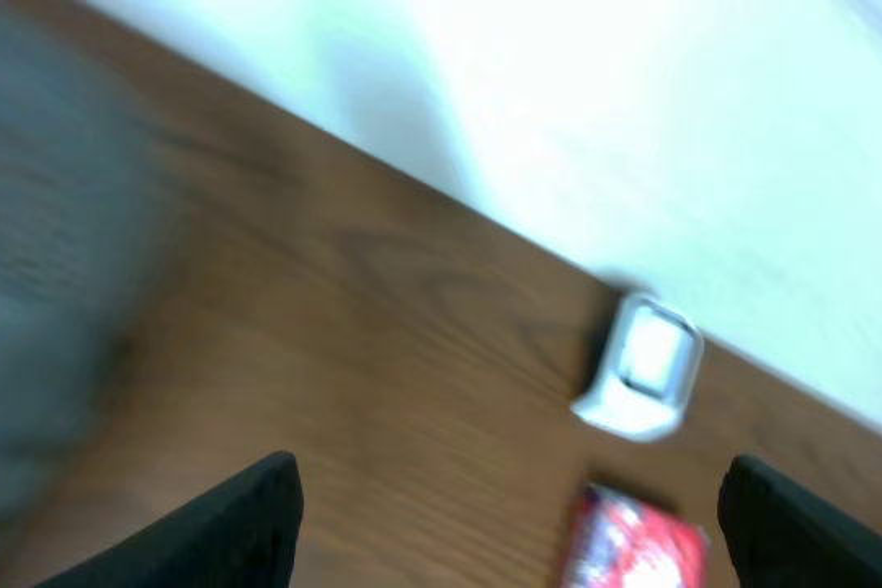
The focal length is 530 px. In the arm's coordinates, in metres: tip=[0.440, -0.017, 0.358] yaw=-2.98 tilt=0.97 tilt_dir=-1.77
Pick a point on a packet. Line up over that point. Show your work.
Packet: at (637, 547)
Where the gripper would land: (276, 520)
Error right in the picture ≈ 0.284 m
Error up in the picture ≈ -0.019 m
Picture right, in the arm's axes = (cos(yaw), sin(yaw)) = (cos(-2.98), sin(-2.98)) = (-0.987, -0.161)
Picture up, in the arm's axes = (-sin(yaw), cos(yaw)) = (0.161, -0.987)
Move = error right × picture right + error up × picture up = 0.284 × (-0.987, -0.161) + (-0.019) × (0.161, -0.987) = (-0.283, -0.027) m
Goal = tip + move = (0.440, -0.017) + (-0.283, -0.027) = (0.157, -0.044) m
Length of the move = √((-0.283)² + (-0.027)²) = 0.284 m
Already lined up (within 0.02 m)? 0.284 ≥ 0.02, so no
